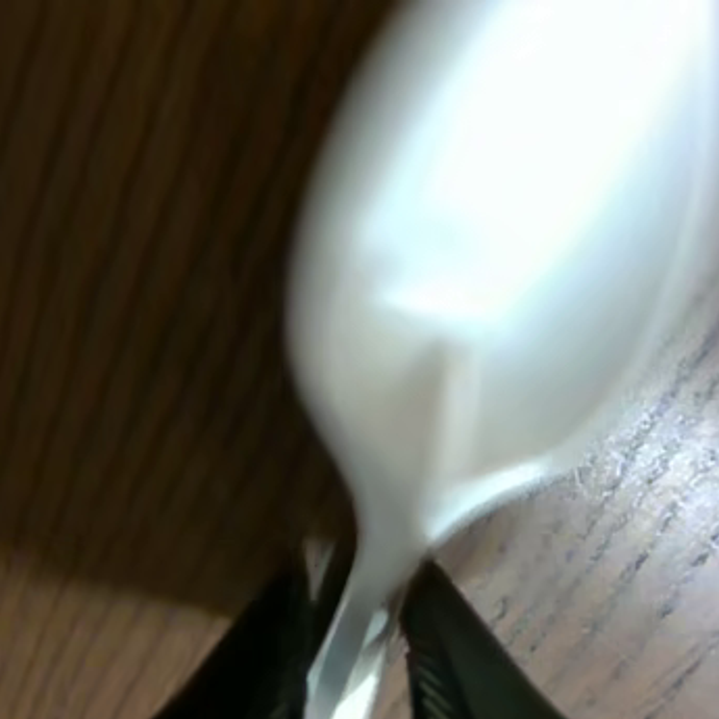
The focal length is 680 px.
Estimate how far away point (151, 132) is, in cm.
7.0
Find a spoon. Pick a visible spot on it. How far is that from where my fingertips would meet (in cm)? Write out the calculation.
Where the fingertips would meet: pixel (344, 620), depth ≈ 9.5 cm
Spoon: pixel (549, 167), depth ≈ 6.6 cm
Ahead = object depth - fingertip depth = 6.6 - 9.5 = -2.9 cm
Right of the fingertips ≈ 2.0 cm
Down from the fingertips ≈ -5.5 cm
Straight-line distance = √(ahead² + right² + down²) = √((-2.9)² + 2.0² + (-5.5)²) = 6.5 cm
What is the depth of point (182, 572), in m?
0.090
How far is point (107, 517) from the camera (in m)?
0.088
